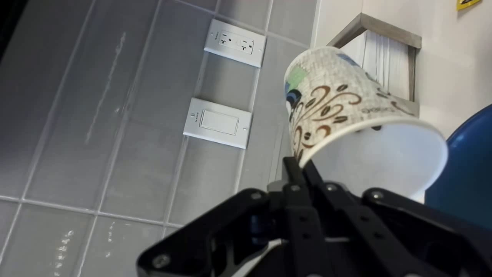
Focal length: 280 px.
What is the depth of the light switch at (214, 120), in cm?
50.7
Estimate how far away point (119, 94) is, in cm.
49.6
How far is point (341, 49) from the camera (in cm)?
50.0
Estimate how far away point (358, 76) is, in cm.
17.4
